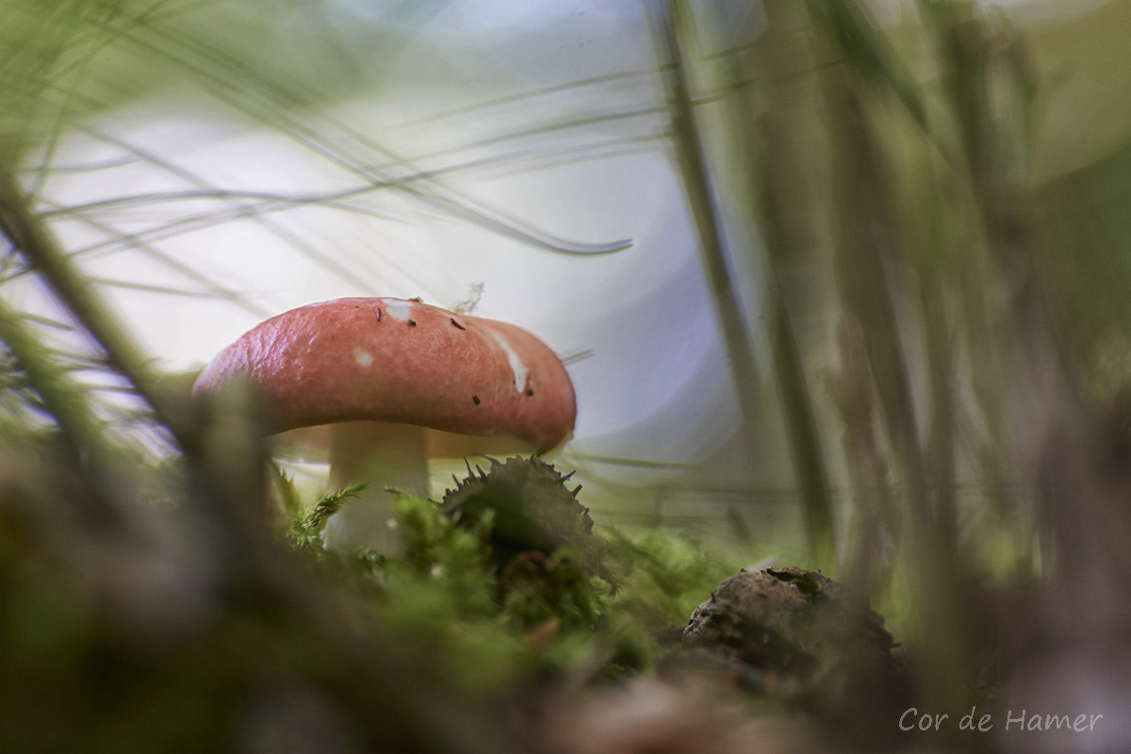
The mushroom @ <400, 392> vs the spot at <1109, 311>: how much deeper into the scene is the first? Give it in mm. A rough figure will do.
27

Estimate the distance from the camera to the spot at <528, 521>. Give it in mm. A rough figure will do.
96

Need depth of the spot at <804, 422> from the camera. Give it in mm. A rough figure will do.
118

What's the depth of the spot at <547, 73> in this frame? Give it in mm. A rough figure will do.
170

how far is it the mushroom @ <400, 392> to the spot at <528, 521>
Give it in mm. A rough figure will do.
39

